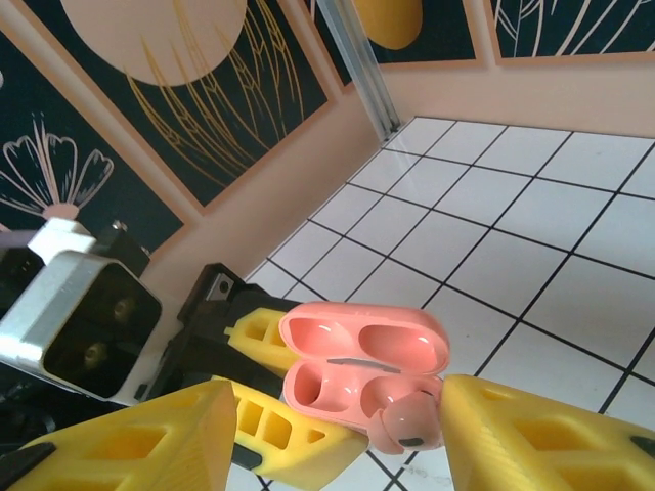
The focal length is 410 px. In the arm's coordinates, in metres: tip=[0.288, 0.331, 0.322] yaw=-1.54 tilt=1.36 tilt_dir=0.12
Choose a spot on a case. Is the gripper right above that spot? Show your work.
Case: pixel (363, 358)
Spot straight below the gripper: below the picture
Offset right in the picture ~ -0.003 m
Offset up in the picture ~ 0.030 m
Picture right, in the arm's axes = (cos(yaw), sin(yaw)) = (cos(-1.54), sin(-1.54)) = (0.031, -1.000)
Picture up, in the arm's axes = (-sin(yaw), cos(yaw)) = (1.000, 0.031)
Move = offset right * picture right + offset up * picture up = -0.003 * (0.031, -1.000) + 0.030 * (1.000, 0.031) = (0.030, 0.004) m
New position = tip + move = (0.288, 0.331) + (0.030, 0.004) = (0.318, 0.335) m
Length of the move = sqrt(0.030**2 + 0.004**2) = 0.030 m
Lined up (within 0.02 m)? 0.030 >= 0.02, so no
